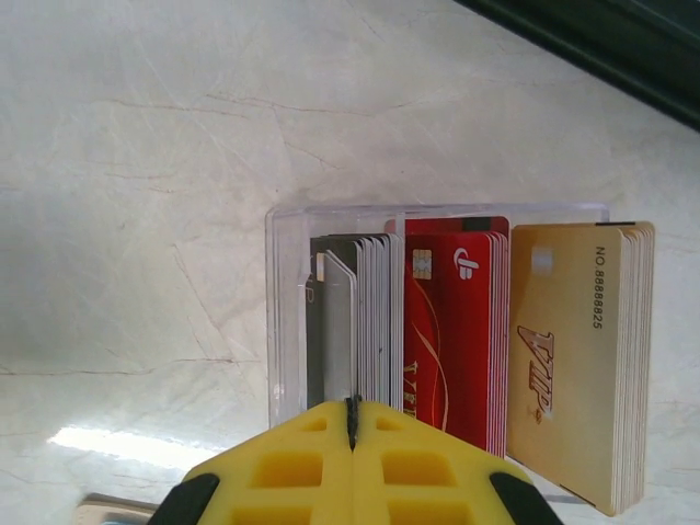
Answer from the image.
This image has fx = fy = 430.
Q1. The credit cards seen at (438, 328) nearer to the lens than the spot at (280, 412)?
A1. Yes

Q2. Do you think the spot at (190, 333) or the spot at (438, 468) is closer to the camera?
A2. The spot at (438, 468)

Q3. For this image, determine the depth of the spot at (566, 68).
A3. 0.201 m

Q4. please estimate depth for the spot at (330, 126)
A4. 0.194 m

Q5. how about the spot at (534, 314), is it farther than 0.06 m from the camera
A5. Yes

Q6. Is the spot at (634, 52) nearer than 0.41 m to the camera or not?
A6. Yes

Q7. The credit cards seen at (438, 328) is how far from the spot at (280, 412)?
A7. 0.091 m

